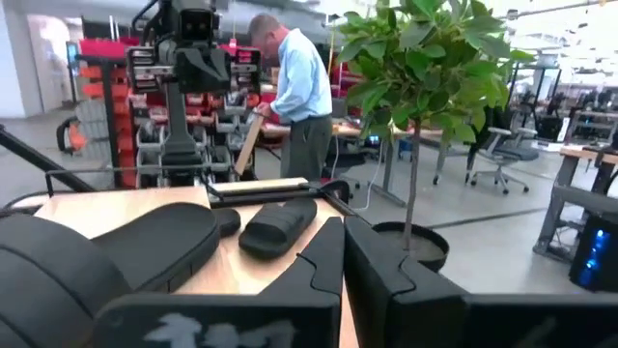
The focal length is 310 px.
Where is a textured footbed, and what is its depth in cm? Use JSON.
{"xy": [275, 227], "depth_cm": 57.1}
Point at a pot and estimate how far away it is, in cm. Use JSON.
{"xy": [430, 252], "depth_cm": 44.3}
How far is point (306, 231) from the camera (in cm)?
67.5
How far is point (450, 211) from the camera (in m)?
3.094
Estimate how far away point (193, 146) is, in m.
0.714
